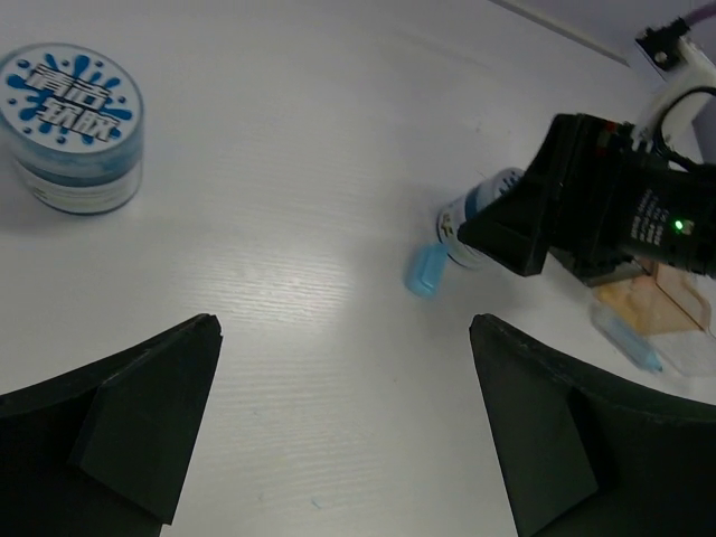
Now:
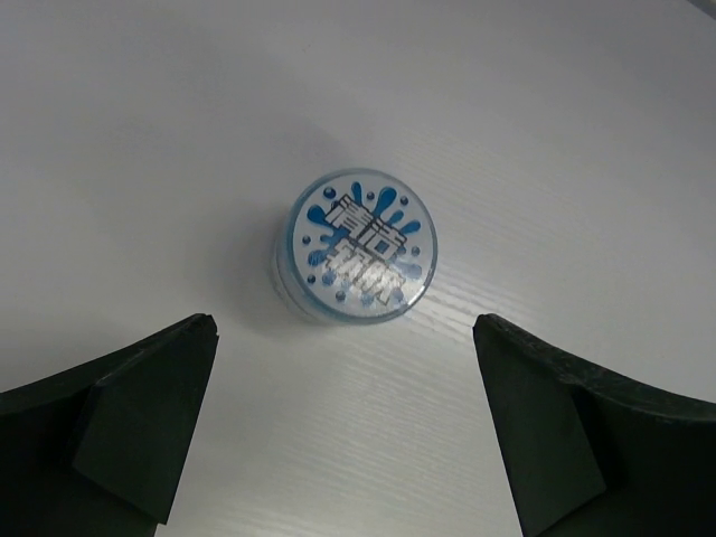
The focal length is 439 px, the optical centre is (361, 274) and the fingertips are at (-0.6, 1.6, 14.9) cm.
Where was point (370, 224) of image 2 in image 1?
[72, 84]
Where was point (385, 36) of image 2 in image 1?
out of view
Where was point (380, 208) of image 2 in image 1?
[78, 71]
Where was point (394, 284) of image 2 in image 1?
[109, 126]
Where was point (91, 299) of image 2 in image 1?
out of view
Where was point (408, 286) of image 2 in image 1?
[124, 125]
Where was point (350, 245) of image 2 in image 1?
[58, 101]
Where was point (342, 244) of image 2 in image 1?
[49, 101]
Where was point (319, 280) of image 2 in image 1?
[36, 130]
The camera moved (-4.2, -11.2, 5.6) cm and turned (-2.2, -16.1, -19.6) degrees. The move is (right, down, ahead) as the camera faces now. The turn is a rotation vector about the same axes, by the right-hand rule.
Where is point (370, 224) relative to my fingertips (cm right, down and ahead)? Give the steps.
Match in image 1: (72, 84)
Lens distortion: small
With the camera's turn undone = (72, 84) rotated by (2.2, 16.1, 19.6) degrees = (291, 27)
Parallax in y = 27 − 224 = -197 px
Pixels from centre = 27 − 274 = -247 px
Depth = (focal length × move down − pixels from centre × move ahead) / parallax = (439 × (-11.2) − (-247) × 5.6) / (-197) = (-4916.8 − (-1383.2)) / (-197) = -3533.6 / (-197) = 17.9 cm
Right of the camera = (x − centre x) × depth / focal length = (370 − 361) × 17.9 / 439 = 0.4 cm
Down from the camera = (y − centre y) × depth / focal length = (224 − 274) × 17.9 / 439 = -2.0 cm
From the fingertips = (right, down, depth) − fingertips = (0.4, -2.0, 17.9) − (-0.6, 1.6, 14.9) = (1.0, -3.6, 3.0) cm
Between the fingers? no
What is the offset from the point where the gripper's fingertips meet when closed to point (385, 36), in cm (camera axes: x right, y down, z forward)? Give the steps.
Match in image 1: out of view, so can't triangulate
Depth by eye ≈ 26.4 cm
Right of the camera ≈ 1.5 cm
Down from the camera ≈ -14.5 cm
From the fingertips = (right, down, depth) − fingertips = (1.5, -14.5, 26.4) − (-0.6, 1.6, 14.9) = (2.1, -16.1, 11.5) cm
Between the fingers? no
